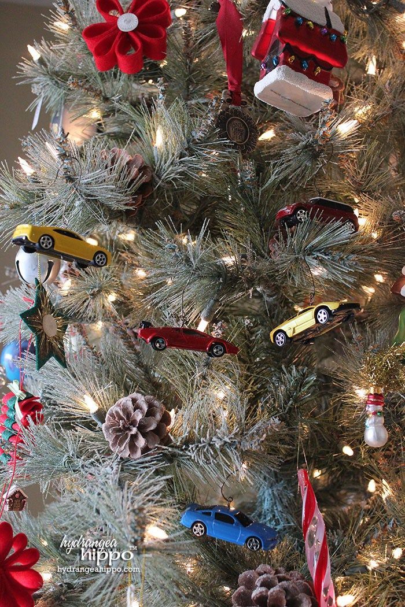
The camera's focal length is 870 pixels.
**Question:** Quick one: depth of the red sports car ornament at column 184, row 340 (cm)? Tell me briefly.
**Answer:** The depth is 63.6 cm.

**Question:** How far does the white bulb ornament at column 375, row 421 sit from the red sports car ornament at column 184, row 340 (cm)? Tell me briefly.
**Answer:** Around 15.5 cm, point to point.

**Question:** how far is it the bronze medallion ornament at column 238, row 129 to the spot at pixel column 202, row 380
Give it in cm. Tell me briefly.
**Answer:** Close to 20.0 cm.

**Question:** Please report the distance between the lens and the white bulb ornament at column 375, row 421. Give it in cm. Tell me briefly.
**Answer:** The camera is 64.8 cm from the white bulb ornament at column 375, row 421.

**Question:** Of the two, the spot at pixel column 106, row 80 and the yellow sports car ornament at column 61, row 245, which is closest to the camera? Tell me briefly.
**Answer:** The yellow sports car ornament at column 61, row 245 is nearer.

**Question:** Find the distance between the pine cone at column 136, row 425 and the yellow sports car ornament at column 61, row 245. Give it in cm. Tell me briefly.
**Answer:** They're about 14.1 cm apart.

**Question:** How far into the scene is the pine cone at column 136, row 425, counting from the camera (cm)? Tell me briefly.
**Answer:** About 63.0 cm from the camera.

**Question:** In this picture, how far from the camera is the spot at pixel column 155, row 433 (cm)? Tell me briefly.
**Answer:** It's about 63.9 cm away.

